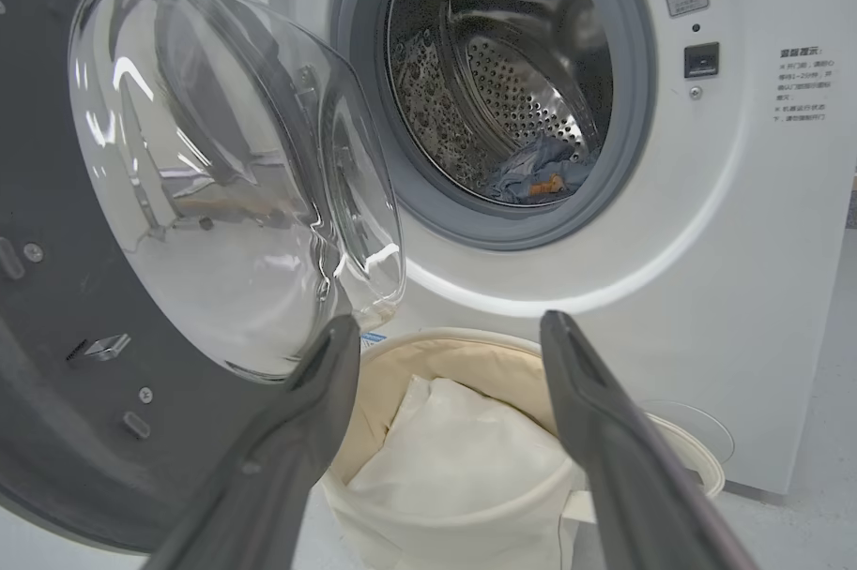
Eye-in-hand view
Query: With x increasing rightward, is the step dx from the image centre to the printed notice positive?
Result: Yes
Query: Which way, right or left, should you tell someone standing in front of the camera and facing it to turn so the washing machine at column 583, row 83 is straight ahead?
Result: Left
